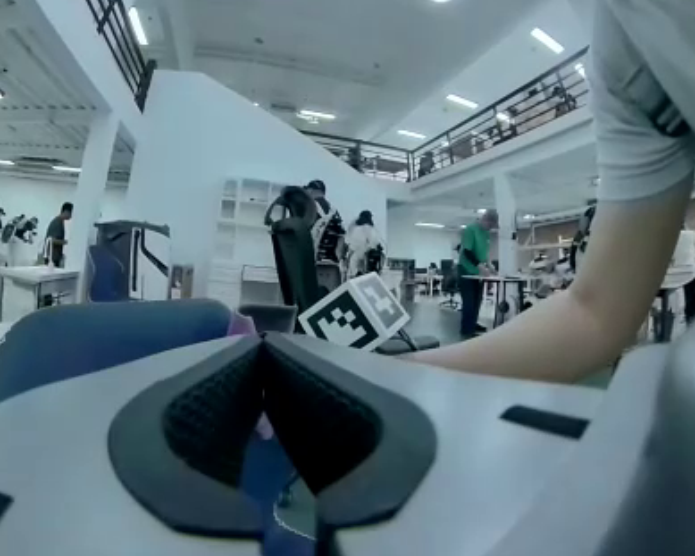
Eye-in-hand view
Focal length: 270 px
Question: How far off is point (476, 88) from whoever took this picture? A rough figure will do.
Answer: Approx. 18 feet

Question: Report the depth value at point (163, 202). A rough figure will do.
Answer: Approx. 8 feet

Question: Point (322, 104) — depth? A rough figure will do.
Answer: Approx. 21 feet

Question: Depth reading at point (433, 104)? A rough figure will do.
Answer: Approx. 20 feet

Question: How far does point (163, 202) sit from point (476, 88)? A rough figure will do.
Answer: Approx. 23 feet

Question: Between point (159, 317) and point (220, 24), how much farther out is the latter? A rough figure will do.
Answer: Approx. 10 feet

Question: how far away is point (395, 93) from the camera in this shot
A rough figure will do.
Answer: Approx. 19 feet

